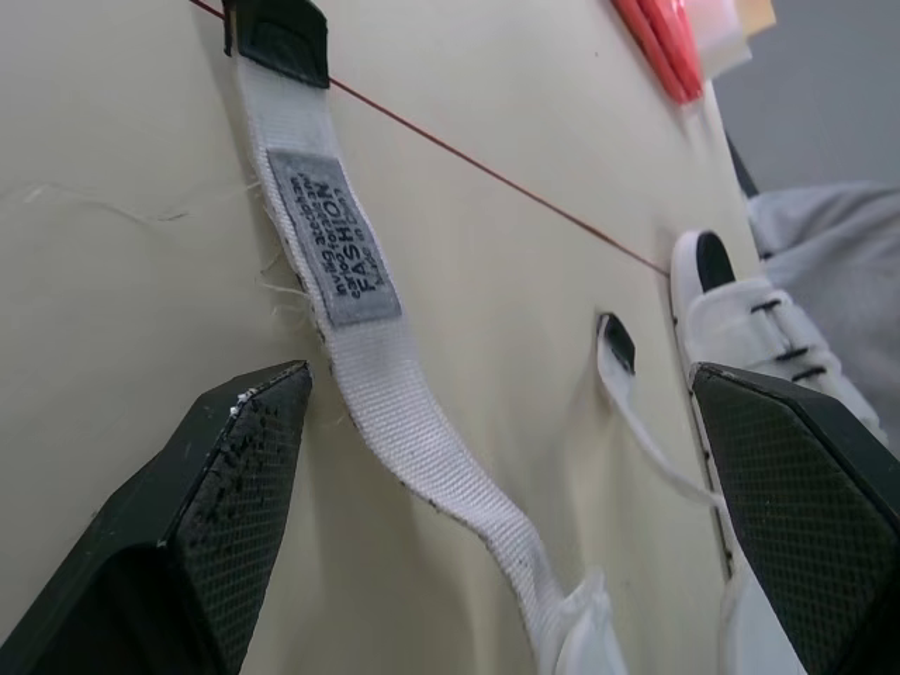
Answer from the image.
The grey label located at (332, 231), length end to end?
Looks like 1.5 inches.
